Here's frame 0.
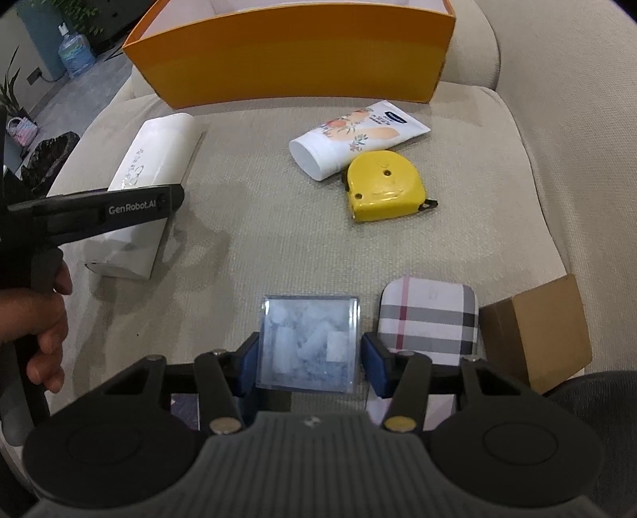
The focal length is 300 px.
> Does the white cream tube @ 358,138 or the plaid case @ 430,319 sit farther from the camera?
The white cream tube
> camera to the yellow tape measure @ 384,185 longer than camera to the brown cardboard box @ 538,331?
Yes
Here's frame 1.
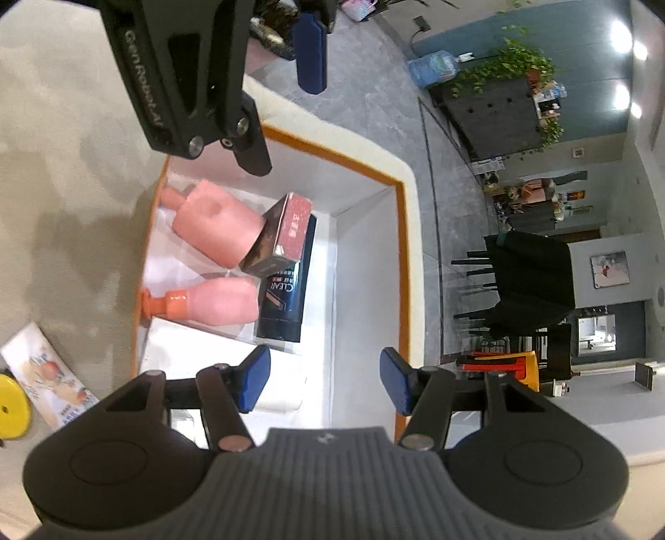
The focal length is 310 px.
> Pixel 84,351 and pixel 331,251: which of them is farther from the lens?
Pixel 331,251
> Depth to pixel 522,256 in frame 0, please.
193 millimeters
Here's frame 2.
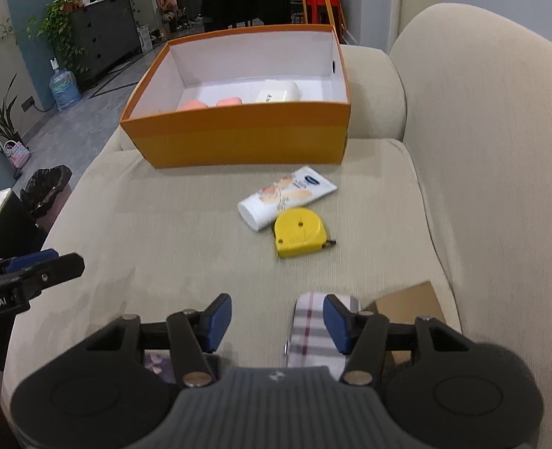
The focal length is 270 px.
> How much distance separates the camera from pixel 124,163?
440 millimeters
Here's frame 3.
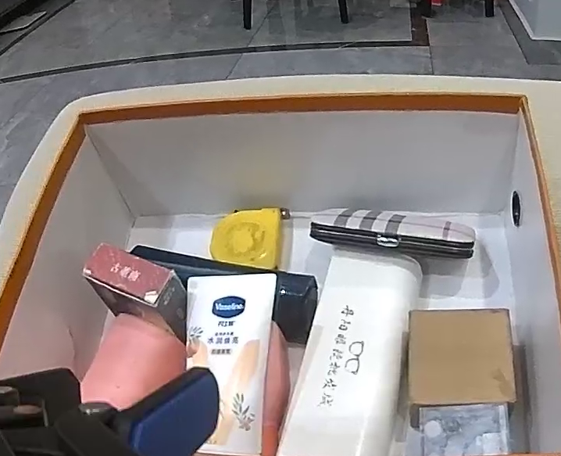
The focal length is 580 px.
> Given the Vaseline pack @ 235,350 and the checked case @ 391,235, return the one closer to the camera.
The Vaseline pack
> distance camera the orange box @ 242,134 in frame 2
332 millimeters
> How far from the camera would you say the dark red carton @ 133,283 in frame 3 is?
317 millimeters
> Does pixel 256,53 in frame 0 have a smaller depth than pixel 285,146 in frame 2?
Yes
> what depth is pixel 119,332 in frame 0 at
189 millimeters
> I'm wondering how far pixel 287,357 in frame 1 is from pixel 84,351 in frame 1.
194 millimeters
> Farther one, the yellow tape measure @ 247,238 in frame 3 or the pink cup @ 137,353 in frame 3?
The yellow tape measure
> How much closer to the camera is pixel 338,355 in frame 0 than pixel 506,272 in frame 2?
70 millimeters
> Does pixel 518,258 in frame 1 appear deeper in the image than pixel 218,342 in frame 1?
Yes
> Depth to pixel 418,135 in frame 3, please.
341 millimeters
